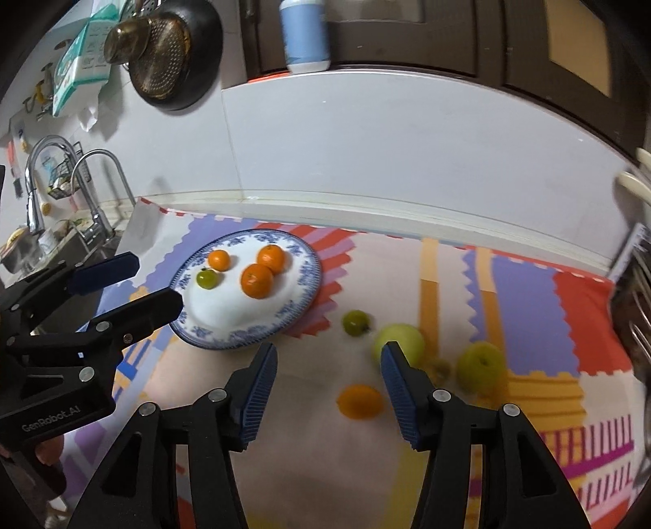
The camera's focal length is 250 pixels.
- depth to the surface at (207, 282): 30.9 centimeters
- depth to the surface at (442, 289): 30.2 centimeters
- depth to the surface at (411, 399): 7.6 centimeters
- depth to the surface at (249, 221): 41.7 centimeters
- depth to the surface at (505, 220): 30.0 centimeters
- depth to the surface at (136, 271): 14.0 centimeters
